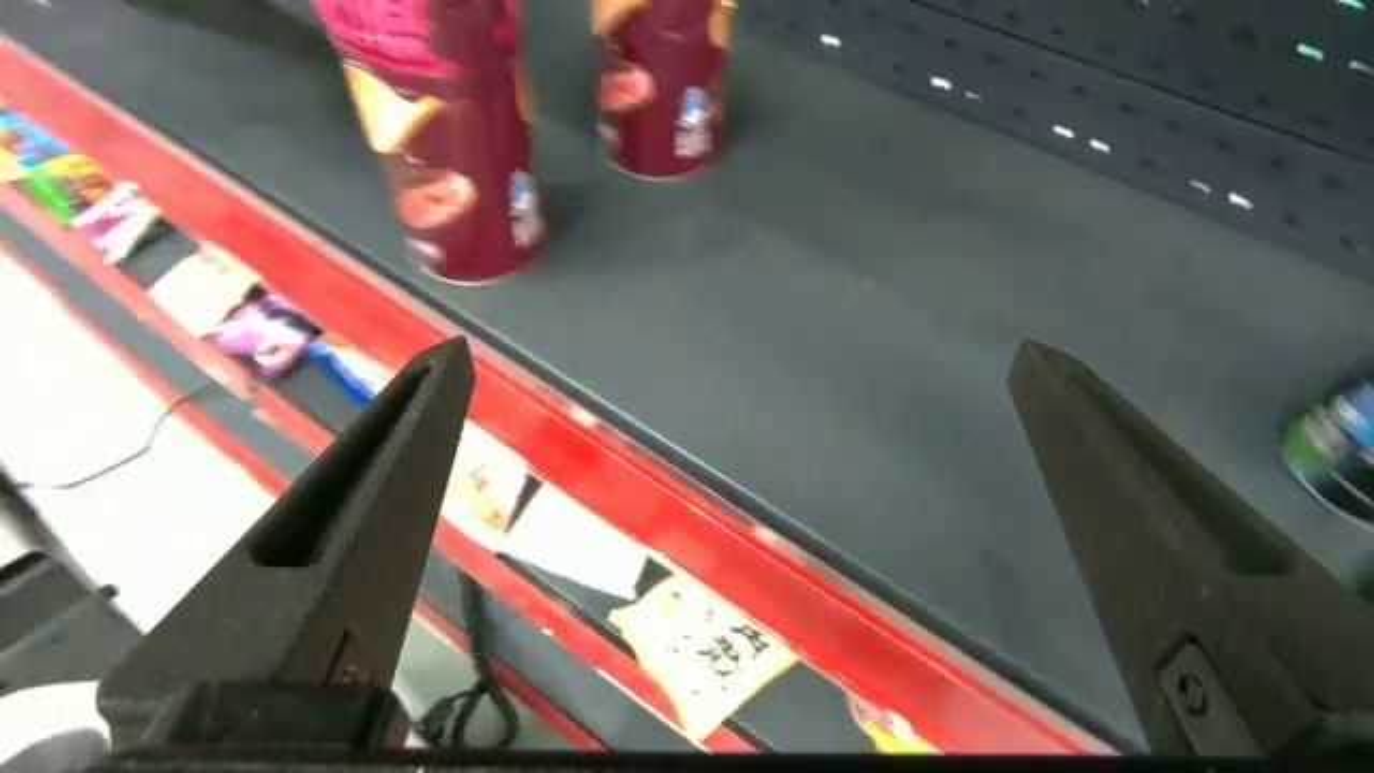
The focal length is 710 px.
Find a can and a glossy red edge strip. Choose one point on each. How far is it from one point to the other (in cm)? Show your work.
Can: pixel (436, 76), depth ≈ 23.6 cm
Glossy red edge strip: pixel (889, 666), depth ≈ 25.0 cm
Offset in the image plane ≈ 25.7 cm
Depth offset = 25.0 - 23.6 = 1.4 cm
Total distance = √(offset in the image plane² + depth offset²) = √(25.7² + 1.4²) = 25.7 cm
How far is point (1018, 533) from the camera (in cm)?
26.2
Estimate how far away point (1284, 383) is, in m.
0.313
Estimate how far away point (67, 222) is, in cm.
91.0
